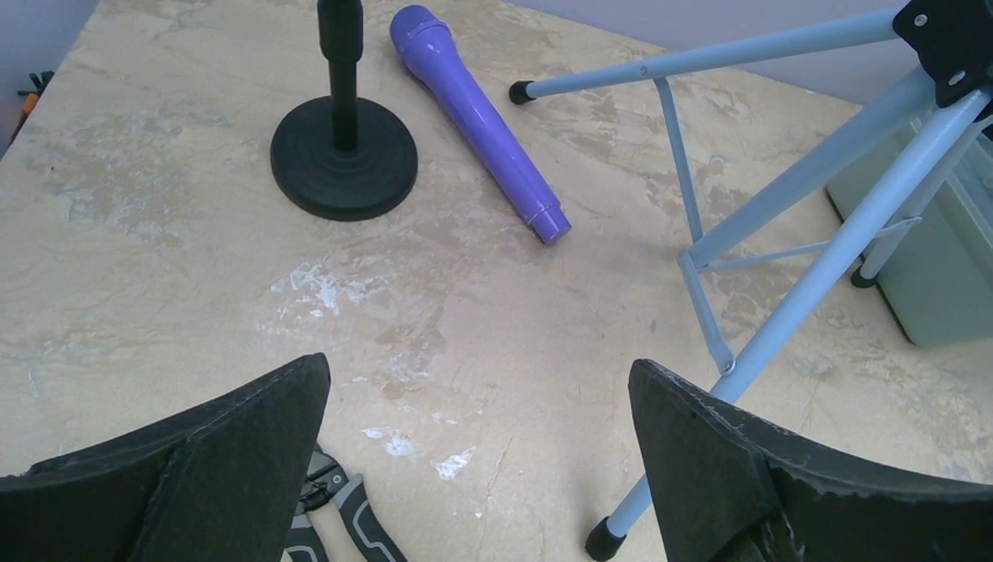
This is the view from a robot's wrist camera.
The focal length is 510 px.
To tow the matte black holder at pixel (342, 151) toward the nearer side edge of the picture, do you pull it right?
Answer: no
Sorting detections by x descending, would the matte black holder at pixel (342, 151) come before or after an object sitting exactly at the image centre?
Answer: after
